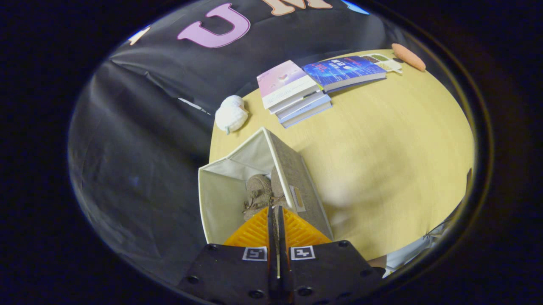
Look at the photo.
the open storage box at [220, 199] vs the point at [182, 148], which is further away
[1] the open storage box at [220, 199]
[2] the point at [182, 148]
2
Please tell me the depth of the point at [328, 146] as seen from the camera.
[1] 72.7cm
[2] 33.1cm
2
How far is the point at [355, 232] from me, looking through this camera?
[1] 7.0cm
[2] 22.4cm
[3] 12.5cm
2
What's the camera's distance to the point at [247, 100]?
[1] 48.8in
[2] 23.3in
2
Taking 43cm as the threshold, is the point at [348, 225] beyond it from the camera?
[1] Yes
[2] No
2
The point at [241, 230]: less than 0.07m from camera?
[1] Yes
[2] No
2
